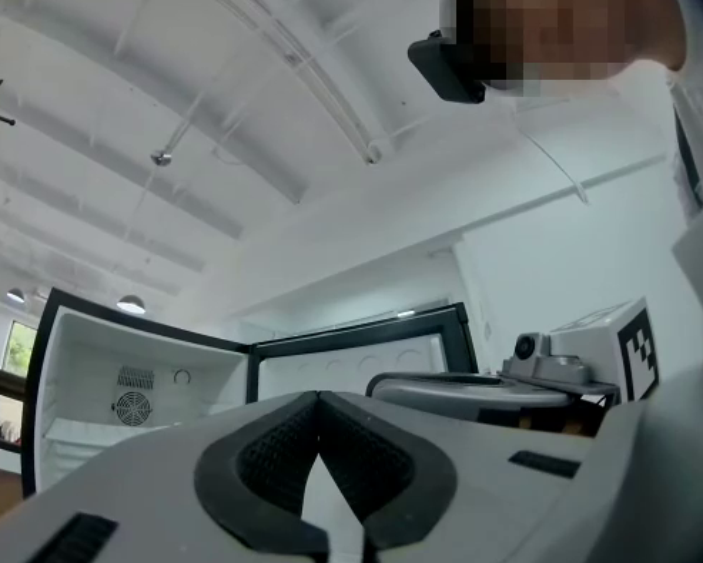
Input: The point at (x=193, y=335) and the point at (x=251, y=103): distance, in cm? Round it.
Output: My estimate is 292cm.
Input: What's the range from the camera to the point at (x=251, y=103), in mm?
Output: Somewhere near 2028mm.
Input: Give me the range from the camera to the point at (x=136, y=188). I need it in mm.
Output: The camera is 2275mm from the point at (x=136, y=188).
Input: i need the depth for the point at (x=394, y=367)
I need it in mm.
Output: Maybe 401mm.
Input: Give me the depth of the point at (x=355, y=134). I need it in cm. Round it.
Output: Close to 251cm.
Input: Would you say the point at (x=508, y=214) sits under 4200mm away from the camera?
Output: yep
